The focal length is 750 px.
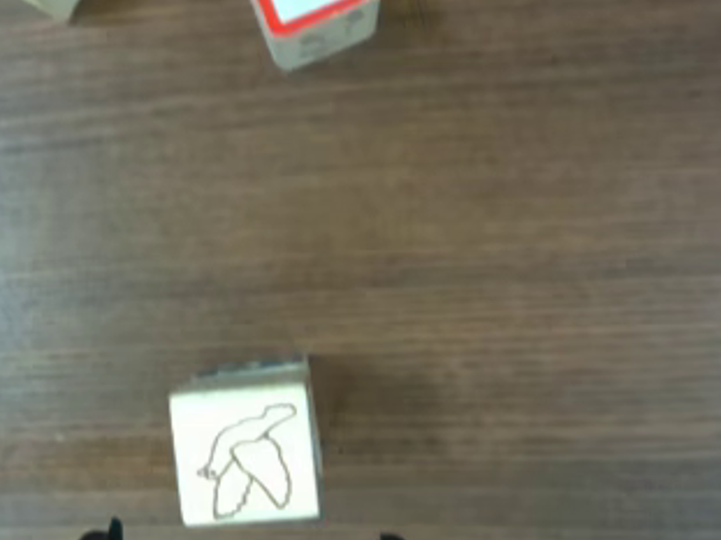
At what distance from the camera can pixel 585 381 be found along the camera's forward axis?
224 millimetres

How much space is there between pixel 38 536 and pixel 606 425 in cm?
17.1

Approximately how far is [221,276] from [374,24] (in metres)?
0.084

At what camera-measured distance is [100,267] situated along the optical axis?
0.719 ft

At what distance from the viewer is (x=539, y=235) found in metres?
0.225

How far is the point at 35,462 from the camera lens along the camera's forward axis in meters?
0.217

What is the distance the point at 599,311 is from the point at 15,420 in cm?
17.6

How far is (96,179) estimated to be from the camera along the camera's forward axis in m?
0.220

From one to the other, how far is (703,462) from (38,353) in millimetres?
195

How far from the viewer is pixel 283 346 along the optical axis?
0.221m

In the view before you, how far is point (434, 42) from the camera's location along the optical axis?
0.225m

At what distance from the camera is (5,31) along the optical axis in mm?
220

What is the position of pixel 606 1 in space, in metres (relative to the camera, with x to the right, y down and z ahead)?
(0.068, -0.076, 0.227)

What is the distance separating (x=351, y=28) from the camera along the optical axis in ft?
0.687

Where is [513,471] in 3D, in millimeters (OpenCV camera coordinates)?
(43, 58, 223)

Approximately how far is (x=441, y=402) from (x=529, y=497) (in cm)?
3.7

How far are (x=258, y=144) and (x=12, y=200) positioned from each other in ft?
0.254

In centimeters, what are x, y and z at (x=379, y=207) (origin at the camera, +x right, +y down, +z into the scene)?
(0.4, -1.8, 22.3)
